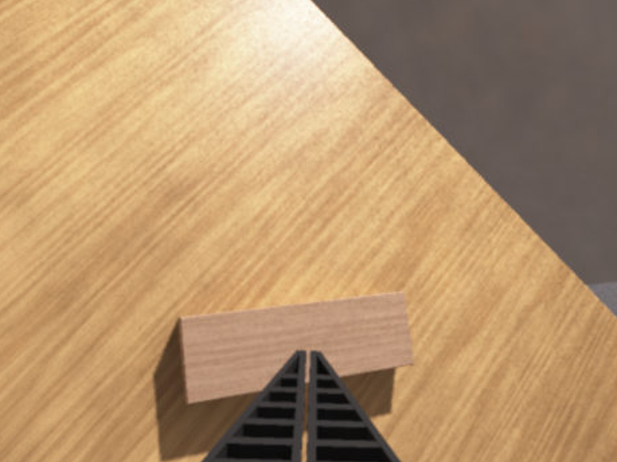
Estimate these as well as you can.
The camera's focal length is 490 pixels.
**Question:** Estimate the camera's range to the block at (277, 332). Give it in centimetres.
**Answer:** 24.5 cm

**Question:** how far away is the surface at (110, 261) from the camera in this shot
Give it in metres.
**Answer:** 0.249 m

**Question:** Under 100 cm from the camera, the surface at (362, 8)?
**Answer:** yes

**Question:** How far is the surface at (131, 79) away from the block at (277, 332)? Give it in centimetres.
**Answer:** 15.6 cm

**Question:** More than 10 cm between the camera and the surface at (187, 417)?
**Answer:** yes

